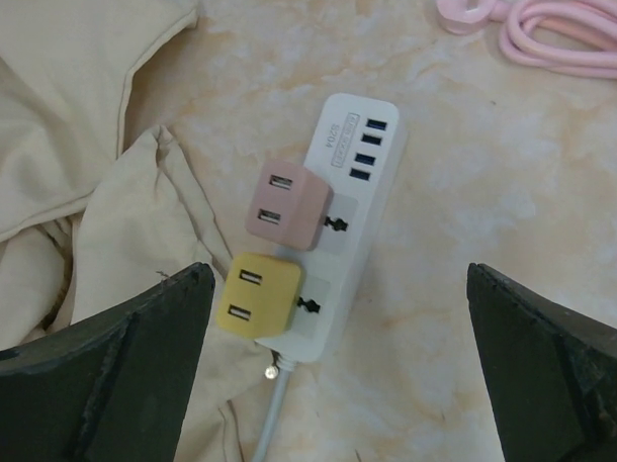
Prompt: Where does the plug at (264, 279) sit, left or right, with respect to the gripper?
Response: left

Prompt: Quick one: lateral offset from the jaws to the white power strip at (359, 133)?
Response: 1.2 cm to the right

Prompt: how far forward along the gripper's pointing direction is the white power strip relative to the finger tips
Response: 12.0 cm

